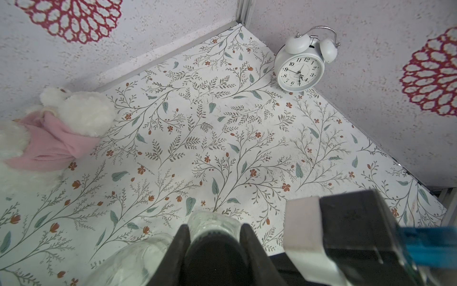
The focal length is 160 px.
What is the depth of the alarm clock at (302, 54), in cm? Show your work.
Physical size ≈ 10.6 cm
Opposite edges: (285, 43), (324, 70)
Apparent size = √((324 - 285)² + (70 - 43)²) = 47 px
Distance from the camera = focal length × physical size / apparent size = 160 × 10.6 / 47 = 36.1 cm
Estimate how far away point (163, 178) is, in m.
0.33
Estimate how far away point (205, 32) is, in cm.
52.8
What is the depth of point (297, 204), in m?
0.09
